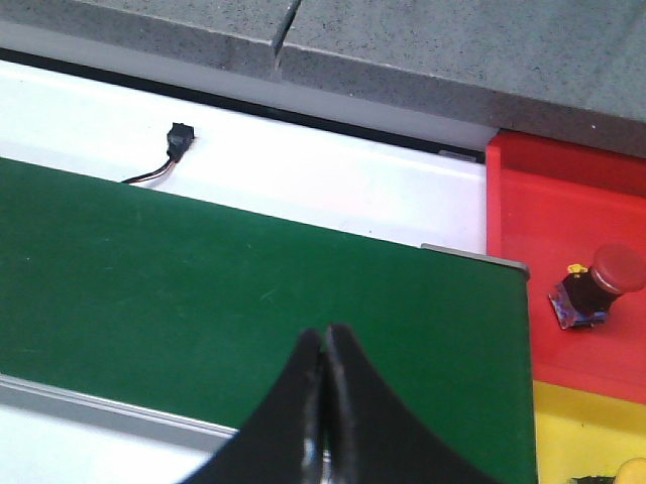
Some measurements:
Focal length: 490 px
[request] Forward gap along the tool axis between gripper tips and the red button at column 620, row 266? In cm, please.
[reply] The red button at column 620, row 266 is 22 centimetres ahead.
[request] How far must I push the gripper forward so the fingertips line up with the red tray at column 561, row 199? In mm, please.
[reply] 366 millimetres from the fingertips.
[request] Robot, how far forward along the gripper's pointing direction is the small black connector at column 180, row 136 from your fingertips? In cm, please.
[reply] It's 38 centimetres.
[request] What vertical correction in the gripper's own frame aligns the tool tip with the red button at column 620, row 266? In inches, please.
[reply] Shift 3 inches down.
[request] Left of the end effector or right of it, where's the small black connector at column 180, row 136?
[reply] Easy: left.
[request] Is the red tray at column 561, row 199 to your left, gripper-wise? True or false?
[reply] False.
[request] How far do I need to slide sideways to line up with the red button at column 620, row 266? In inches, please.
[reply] Should be 8 inches to the right.
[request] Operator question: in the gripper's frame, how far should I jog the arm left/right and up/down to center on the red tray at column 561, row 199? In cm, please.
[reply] It's 24 centimetres to the right and 7 centimetres down in the gripper's frame.
